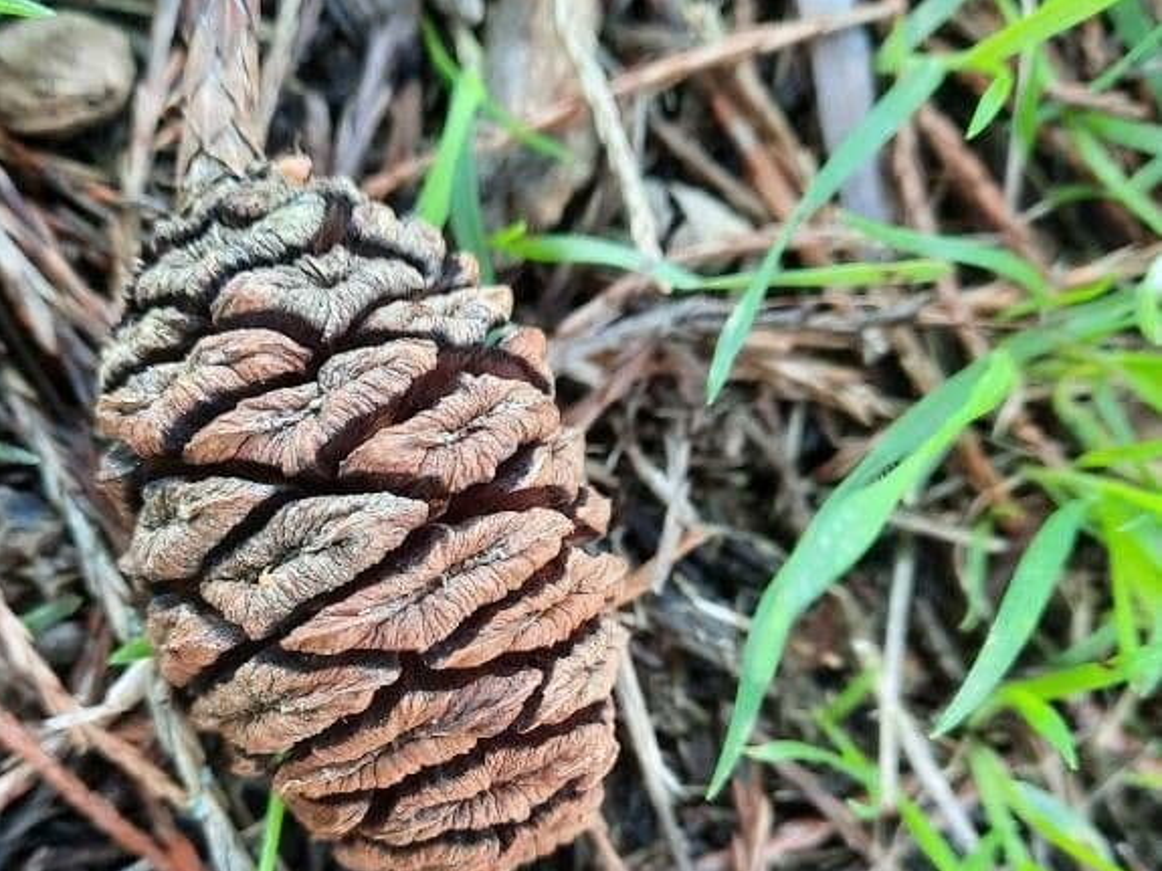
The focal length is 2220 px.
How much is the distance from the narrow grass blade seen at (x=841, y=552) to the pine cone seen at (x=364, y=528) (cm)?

4.4 cm

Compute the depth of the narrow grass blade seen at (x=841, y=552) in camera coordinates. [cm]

17.9 cm

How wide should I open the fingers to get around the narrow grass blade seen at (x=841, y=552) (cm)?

0.5 cm

